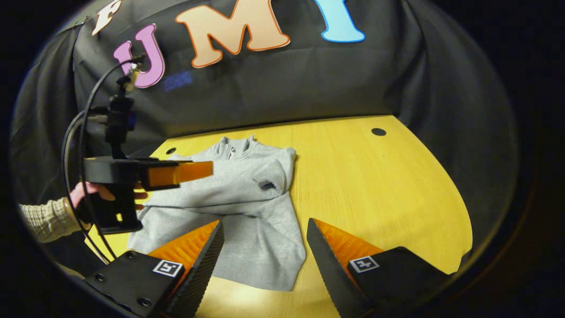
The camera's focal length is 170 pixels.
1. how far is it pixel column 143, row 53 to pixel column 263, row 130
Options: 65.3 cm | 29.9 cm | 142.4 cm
65.3 cm
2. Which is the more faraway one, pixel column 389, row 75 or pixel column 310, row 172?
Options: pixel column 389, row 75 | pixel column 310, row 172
pixel column 389, row 75
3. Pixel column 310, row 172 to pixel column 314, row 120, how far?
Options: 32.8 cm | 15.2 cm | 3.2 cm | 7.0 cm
32.8 cm
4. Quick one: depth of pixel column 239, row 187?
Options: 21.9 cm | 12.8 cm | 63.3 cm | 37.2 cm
37.2 cm
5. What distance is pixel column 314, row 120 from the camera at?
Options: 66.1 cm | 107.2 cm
66.1 cm
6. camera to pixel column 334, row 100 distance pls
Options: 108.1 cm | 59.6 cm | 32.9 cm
59.6 cm
